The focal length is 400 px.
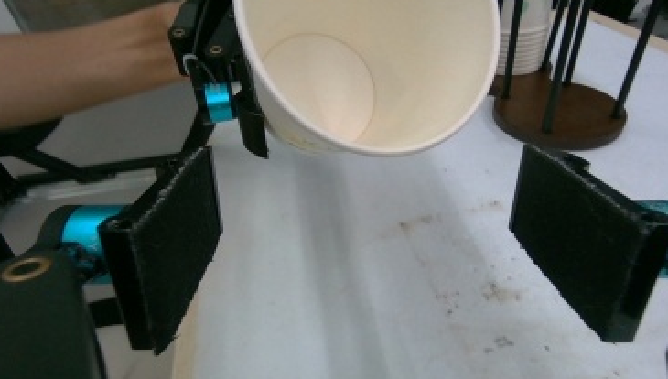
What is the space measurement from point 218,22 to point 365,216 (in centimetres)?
15.8

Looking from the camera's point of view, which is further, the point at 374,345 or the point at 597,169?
the point at 597,169

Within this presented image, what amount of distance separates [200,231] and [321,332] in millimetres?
151

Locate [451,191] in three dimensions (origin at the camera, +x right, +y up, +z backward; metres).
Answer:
(0.088, -0.001, -0.300)

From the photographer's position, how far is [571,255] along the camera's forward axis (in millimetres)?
87

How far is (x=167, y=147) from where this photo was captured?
190.9cm

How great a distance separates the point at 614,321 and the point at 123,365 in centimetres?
39.6

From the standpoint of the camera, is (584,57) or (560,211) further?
(584,57)

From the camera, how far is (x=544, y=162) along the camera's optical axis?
9.5cm

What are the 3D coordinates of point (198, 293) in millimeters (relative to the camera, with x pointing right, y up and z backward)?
(-86, -66, -250)

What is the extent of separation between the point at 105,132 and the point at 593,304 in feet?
7.840

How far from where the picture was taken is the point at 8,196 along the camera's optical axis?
1.674m

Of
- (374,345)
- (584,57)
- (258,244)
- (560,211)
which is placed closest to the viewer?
(560,211)

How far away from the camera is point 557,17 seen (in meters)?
0.374

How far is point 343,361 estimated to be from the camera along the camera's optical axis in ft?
0.679

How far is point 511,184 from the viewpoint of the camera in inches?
11.77

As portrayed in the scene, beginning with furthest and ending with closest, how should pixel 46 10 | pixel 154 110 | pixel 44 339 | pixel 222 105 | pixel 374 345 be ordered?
pixel 46 10 > pixel 154 110 > pixel 374 345 > pixel 222 105 > pixel 44 339

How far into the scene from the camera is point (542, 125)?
0.326 m

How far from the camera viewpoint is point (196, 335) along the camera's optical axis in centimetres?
22.8

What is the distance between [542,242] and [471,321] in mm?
136

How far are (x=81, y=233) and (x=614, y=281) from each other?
102 millimetres

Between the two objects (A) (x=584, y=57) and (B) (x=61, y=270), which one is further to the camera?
(A) (x=584, y=57)

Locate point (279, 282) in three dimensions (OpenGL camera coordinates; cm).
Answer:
(-3.5, -5.9, -25.1)
